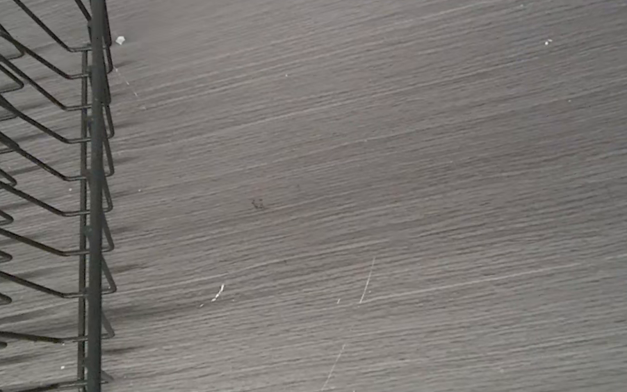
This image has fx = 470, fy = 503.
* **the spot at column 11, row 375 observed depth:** 279 millimeters
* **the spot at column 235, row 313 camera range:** 288 millimeters
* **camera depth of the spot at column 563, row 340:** 272 millimeters
